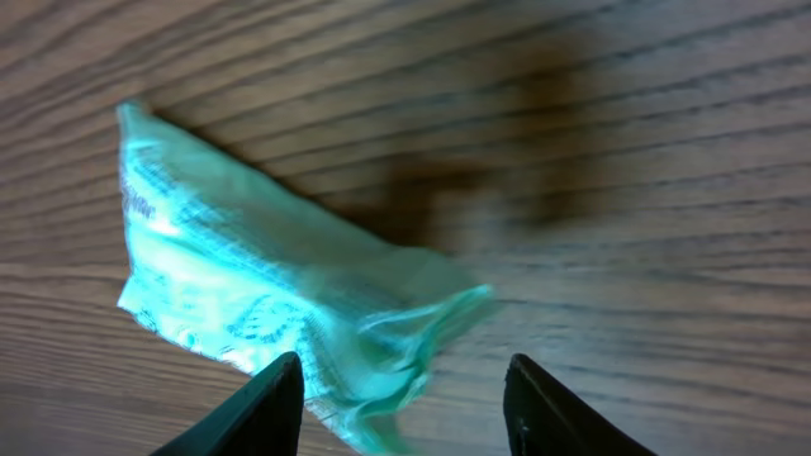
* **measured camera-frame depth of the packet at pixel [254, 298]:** 120 mm
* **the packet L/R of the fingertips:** Left
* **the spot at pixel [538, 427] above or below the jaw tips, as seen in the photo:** Below
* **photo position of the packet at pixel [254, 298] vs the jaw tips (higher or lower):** Higher
